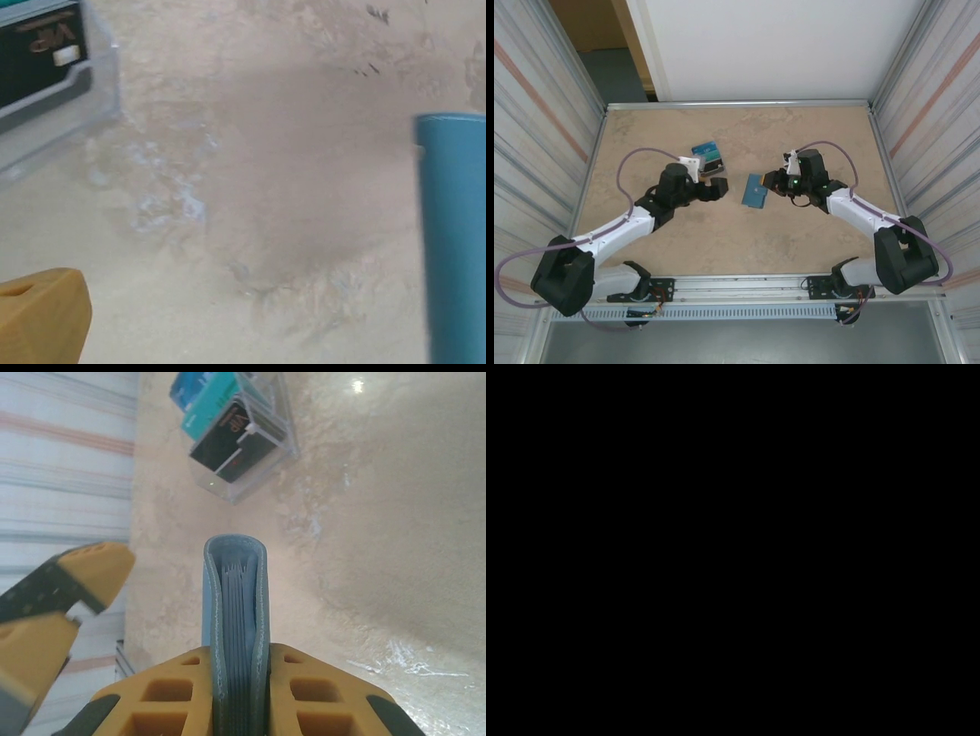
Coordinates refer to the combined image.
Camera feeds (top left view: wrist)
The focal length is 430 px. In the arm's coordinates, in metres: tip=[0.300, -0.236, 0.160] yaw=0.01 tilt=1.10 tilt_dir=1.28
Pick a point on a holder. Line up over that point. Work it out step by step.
Holder: at (483, 239)
Going straight down, the gripper lands at: (126, 340)
Error right in the picture ≈ 0.099 m
Error up in the picture ≈ 0.031 m
Picture right, in the arm's axes = (cos(yaw), sin(yaw)) = (cos(0.01), sin(0.01)) = (1.000, 0.010)
Picture up, in the arm's axes = (-sin(yaw), cos(yaw)) = (-0.010, 1.000)
Move = error right · picture right + error up · picture up = 0.099 · (1.000, 0.010) + 0.031 · (-0.010, 1.000) = (0.099, 0.032) m
Target = tip + move = (0.300, -0.236) + (0.099, 0.032) = (0.399, -0.204) m
Distance to move = √(0.099² + 0.032²) = 0.104 m
Lined up before moving (within 0.02 m)? 0.104 ≥ 0.02, so no
